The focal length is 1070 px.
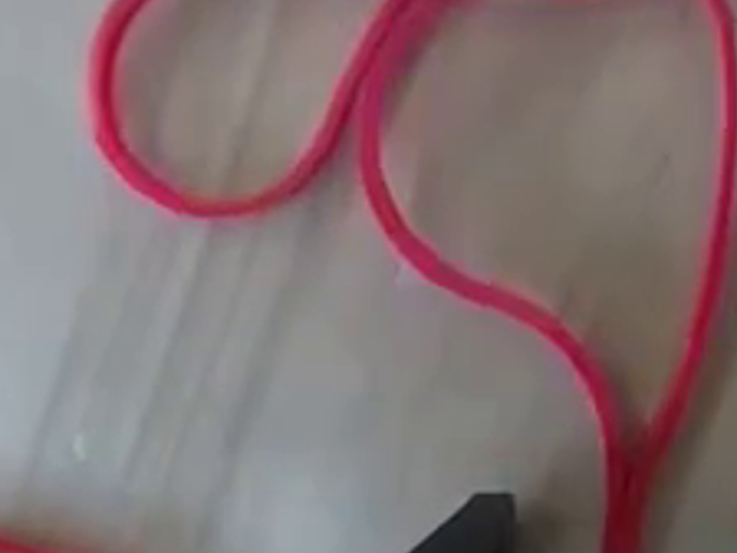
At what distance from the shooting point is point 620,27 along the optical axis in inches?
3.87

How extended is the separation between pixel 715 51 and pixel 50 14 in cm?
6.4

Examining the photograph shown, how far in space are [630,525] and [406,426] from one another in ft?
0.080

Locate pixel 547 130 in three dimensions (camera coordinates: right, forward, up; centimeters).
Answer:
(1.7, 10.1, 1.4)

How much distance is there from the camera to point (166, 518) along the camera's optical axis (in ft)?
0.376

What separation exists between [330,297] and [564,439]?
0.027 m

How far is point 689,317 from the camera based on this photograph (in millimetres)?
99

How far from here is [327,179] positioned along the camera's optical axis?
0.349 feet

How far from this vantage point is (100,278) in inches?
4.46

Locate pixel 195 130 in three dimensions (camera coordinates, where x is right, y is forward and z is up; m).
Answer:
(-0.016, 0.109, 0.014)

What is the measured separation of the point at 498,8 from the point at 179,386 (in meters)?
0.049

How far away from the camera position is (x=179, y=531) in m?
0.114

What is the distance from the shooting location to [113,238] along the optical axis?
11.3 centimetres

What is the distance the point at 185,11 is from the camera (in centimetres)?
10.8

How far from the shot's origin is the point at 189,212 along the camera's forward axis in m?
0.109

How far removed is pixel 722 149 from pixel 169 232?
5.5 cm

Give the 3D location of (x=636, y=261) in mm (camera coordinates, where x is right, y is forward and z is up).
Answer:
(26, 100, 1)

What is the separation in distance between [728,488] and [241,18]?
0.065 m
